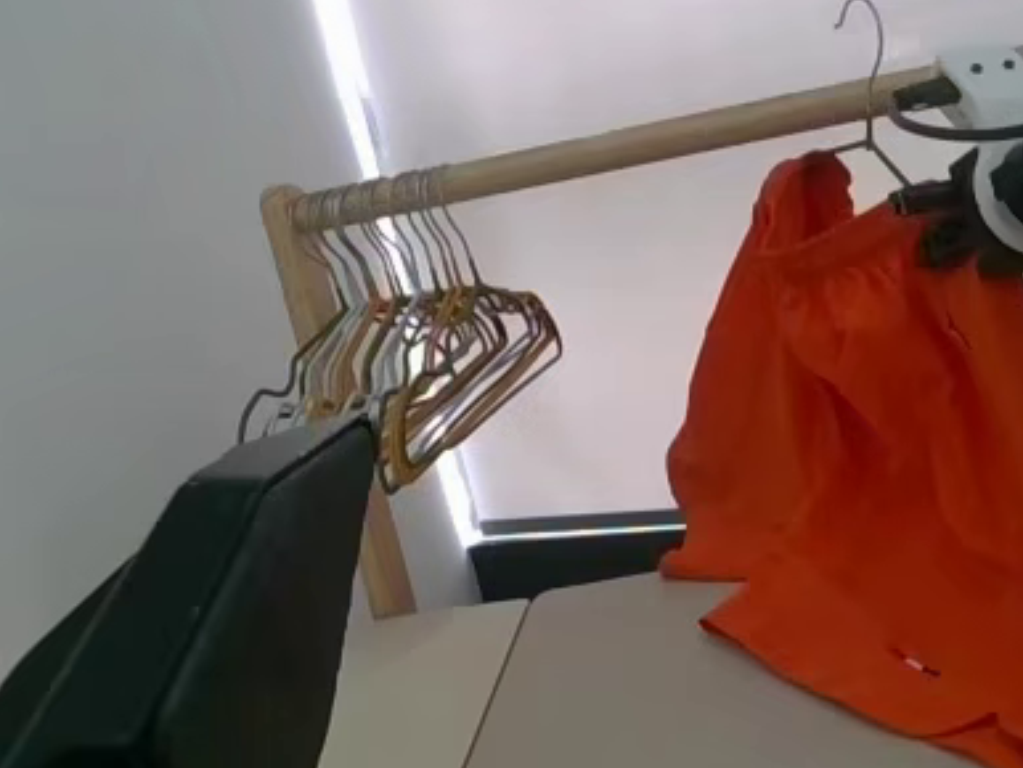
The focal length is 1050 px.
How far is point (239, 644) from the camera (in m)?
0.070
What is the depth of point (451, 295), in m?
0.809
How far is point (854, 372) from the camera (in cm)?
63.1
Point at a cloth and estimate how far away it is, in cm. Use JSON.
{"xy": [867, 472], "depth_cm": 67.0}
